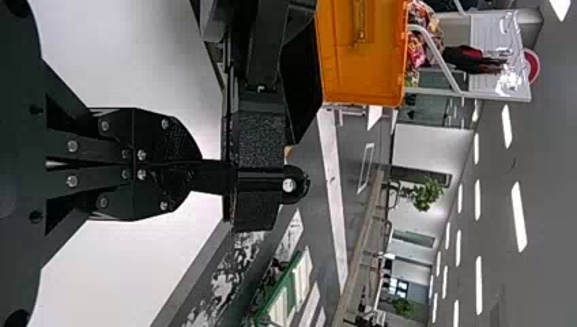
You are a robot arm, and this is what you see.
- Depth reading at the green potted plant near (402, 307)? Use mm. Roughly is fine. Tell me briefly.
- It's about 11248 millimetres away.
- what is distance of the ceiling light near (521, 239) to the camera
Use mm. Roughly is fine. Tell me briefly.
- The depth is 4468 millimetres.
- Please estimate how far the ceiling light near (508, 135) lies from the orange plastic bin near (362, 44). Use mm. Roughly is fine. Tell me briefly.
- Looks like 6890 millimetres.
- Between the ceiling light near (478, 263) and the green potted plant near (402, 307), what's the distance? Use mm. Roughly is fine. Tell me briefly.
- Roughly 5739 millimetres in a straight line.
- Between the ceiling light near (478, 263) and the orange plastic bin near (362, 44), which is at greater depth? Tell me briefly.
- The ceiling light, by depth.
